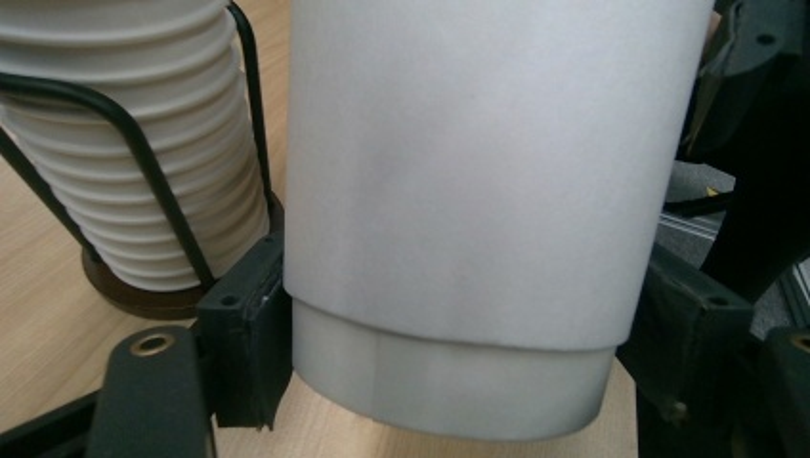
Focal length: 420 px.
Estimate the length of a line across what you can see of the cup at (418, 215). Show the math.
True size ≈ 5.9 cm
Opposite edges: (287, 212), (656, 221)
Size in the image = sqrt((656 - 287)^2 + (221 - 212)^2) = 369 px
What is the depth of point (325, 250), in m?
0.06
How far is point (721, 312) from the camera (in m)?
0.07
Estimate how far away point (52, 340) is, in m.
0.20
